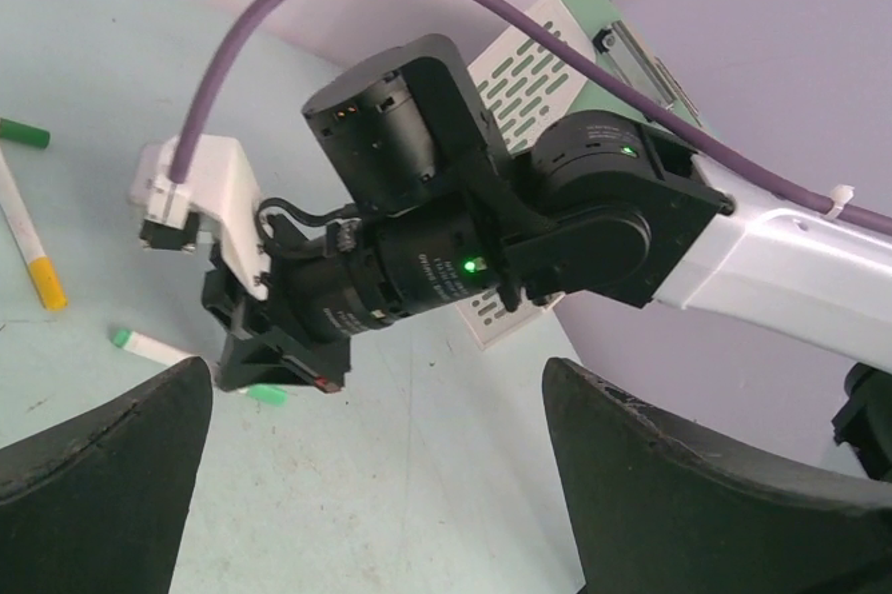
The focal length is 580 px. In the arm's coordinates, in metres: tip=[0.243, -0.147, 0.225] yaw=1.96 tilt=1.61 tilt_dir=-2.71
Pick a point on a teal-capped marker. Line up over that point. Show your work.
Teal-capped marker: pixel (131, 341)
Going straight down, the gripper lands at: (67, 578)
Error right in the picture ≈ -0.011 m, ignoring height (the point only appears right of the landing spot because of the viewpoint)
Error up in the picture ≈ 0.136 m
Picture right, in the arm's axes = (cos(yaw), sin(yaw)) = (cos(1.96), sin(1.96)) = (-0.379, 0.925)
Picture up, in the arm's axes = (-sin(yaw), cos(yaw)) = (-0.925, -0.379)
Move = error right × picture right + error up × picture up = -0.011 × (-0.379, 0.925) + 0.136 × (-0.925, -0.379) = (-0.122, -0.062) m
Goal = tip + move = (0.243, -0.147) + (-0.122, -0.062) = (0.121, -0.209) m
Length of the move = √((-0.122)² + (-0.062)²) = 0.137 m
Lined up before moving (within 0.02 m)? 0.137 ≥ 0.02, so no
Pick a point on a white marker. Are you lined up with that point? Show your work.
White marker: pixel (46, 280)
Going straight down, the gripper lands at: (67, 578)
Error right in the picture ≈ -0.069 m
Error up in the picture ≈ 0.146 m
Picture right, in the arm's axes = (cos(yaw), sin(yaw)) = (cos(1.96), sin(1.96)) = (-0.379, 0.925)
Picture up, in the arm's axes = (-sin(yaw), cos(yaw)) = (-0.925, -0.379)
Move = error right × picture right + error up × picture up = -0.069 × (-0.379, 0.925) + 0.146 × (-0.925, -0.379) = (-0.109, -0.119) m
Goal = tip + move = (0.243, -0.147) + (-0.109, -0.119) = (0.134, -0.266) m
Length of the move = √((-0.109)² + (-0.119)²) = 0.161 m
Lined up (within 0.02 m)? 0.161 ≥ 0.02, so no
